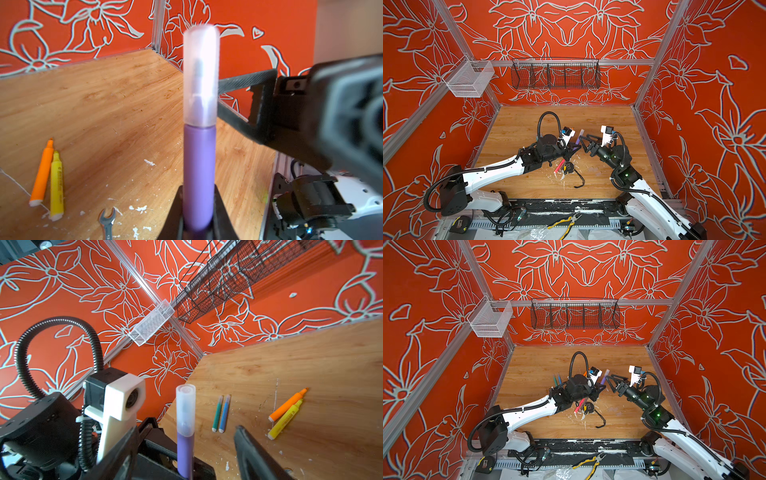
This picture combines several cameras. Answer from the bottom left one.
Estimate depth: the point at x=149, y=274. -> around 77.7 centimeters
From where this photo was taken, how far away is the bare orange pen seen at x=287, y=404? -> around 34.5 centimeters
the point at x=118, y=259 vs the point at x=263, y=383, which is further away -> the point at x=118, y=259
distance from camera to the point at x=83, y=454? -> around 12.7 centimeters
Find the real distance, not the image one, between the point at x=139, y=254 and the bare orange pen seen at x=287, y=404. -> around 89.6 centimeters
